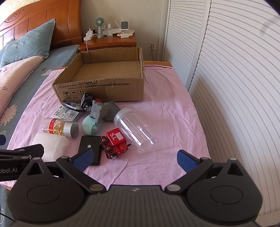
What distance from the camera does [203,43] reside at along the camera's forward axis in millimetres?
503

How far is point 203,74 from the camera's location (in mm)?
561

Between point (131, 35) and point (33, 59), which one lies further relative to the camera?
point (131, 35)

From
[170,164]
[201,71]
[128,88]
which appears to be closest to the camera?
[170,164]

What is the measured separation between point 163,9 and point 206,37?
857 mm

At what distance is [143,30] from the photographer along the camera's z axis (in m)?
1.141

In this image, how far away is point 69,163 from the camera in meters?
0.078

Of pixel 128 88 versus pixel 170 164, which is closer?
pixel 170 164

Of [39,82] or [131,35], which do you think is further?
[131,35]

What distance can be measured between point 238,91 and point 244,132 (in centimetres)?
14.3

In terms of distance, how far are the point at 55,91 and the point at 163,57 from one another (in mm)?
1310

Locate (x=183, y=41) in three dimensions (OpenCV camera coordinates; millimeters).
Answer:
(353, -576, 780)

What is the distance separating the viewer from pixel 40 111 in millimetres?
336

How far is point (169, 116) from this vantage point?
0.327 m

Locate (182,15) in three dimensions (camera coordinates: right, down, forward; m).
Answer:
(0.351, -0.783, 0.698)

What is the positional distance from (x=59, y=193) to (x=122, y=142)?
209 mm

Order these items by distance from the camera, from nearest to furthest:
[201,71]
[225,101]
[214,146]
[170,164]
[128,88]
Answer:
[170,164] < [128,88] < [225,101] < [214,146] < [201,71]

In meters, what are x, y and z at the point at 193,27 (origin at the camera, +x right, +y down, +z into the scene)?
(0.359, -0.576, 0.604)

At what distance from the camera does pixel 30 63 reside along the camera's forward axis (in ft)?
2.129

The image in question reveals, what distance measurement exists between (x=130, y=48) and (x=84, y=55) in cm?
19.1

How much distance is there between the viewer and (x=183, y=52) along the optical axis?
823 millimetres

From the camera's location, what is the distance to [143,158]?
0.834ft

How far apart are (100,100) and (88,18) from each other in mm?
1215
